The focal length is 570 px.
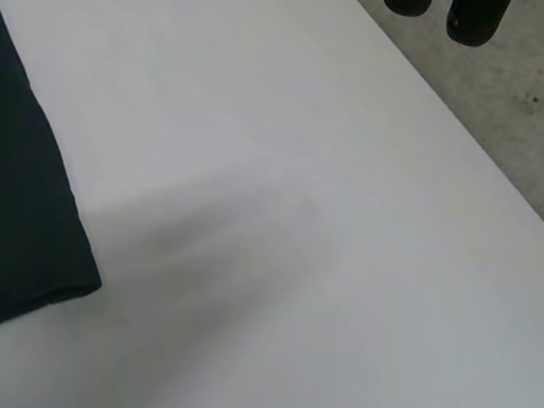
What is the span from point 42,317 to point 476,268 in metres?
0.375

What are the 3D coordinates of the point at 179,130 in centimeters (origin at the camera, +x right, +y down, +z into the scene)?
(-6.2, -4.9, 37.7)

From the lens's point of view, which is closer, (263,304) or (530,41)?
(263,304)

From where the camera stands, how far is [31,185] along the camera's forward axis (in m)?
0.283

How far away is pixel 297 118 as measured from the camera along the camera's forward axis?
46.9 centimetres

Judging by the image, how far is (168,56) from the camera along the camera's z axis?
16.39 inches

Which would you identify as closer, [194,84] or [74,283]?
[74,283]

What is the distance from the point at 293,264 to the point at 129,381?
0.139 m

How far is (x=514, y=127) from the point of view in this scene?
650mm

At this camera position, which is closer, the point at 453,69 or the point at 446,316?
the point at 446,316

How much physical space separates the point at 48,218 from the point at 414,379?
246 mm

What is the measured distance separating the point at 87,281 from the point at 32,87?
0.419ft

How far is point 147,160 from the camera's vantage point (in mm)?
344

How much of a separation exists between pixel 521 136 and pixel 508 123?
0.020m

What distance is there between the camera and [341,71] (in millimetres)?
570

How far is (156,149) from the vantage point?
354 millimetres

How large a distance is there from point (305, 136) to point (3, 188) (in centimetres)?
24.9

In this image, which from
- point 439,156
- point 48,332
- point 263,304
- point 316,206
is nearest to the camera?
point 48,332

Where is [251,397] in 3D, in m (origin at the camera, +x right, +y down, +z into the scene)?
(-0.011, 0.098, 0.294)

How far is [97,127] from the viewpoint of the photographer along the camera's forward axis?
13.20 inches

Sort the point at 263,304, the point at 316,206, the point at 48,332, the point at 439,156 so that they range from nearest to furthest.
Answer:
the point at 48,332, the point at 263,304, the point at 316,206, the point at 439,156

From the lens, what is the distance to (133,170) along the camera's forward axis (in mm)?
333

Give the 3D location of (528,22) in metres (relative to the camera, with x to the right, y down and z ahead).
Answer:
(0.274, -0.195, 0.612)
